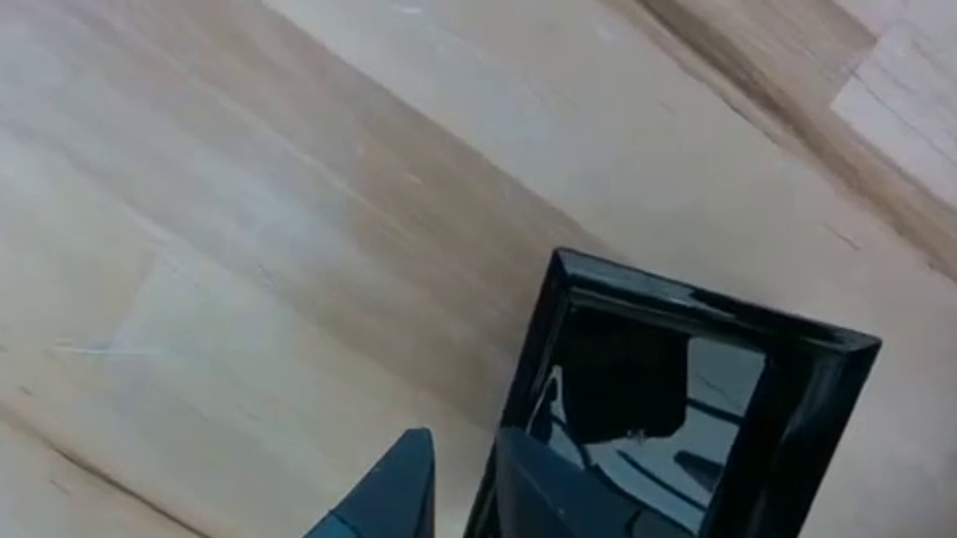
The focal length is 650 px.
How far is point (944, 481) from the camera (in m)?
0.134
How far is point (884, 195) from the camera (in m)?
0.121
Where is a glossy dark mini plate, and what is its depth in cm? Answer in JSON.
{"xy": [683, 388], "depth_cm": 11.9}
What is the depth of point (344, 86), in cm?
11.5
